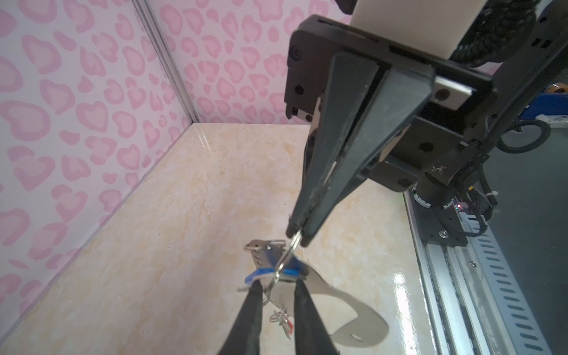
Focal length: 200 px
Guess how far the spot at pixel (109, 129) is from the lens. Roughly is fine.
54 cm.

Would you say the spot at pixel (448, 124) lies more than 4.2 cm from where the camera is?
Yes.

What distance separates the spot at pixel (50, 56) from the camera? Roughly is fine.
42 cm.

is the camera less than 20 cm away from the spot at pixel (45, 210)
No.

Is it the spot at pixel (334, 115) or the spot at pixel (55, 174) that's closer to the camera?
The spot at pixel (334, 115).

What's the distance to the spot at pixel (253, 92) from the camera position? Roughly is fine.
71 cm.

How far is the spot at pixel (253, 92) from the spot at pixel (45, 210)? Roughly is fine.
62 cm.

